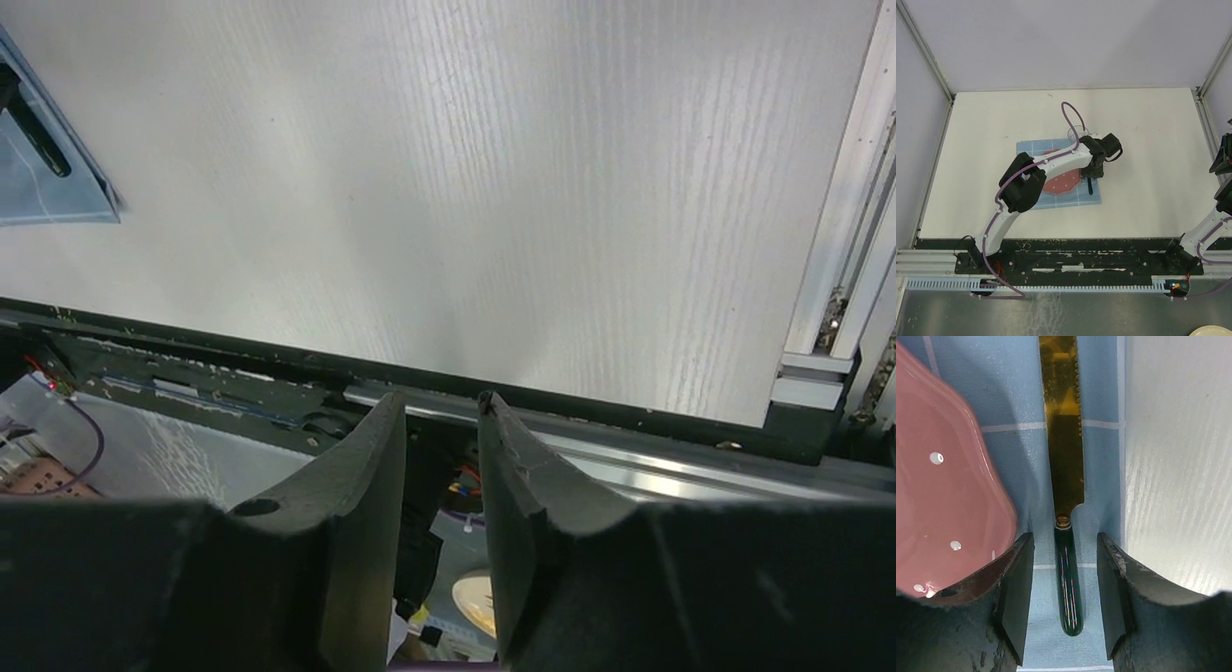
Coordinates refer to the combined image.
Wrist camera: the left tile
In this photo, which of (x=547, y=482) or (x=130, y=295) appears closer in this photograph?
(x=547, y=482)

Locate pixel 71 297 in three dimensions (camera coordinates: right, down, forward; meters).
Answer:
(-0.390, -0.042, 0.562)

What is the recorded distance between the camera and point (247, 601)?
0.04 metres

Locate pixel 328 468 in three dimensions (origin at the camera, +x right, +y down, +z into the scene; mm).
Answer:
(-20, 22, 93)

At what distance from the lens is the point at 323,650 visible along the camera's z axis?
0.203 feet

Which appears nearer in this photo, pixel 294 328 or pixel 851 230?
pixel 851 230

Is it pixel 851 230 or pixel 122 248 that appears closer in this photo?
pixel 851 230

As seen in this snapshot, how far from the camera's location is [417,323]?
1.220ft

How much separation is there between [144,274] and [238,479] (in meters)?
0.34

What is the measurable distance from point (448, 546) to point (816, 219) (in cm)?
47.0

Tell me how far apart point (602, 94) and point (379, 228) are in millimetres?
150

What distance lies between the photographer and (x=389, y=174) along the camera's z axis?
298mm

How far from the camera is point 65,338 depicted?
0.64 metres

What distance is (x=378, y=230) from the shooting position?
0.33 m

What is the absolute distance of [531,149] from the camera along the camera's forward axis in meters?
0.26

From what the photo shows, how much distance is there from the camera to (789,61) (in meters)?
0.20

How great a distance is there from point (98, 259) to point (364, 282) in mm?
290
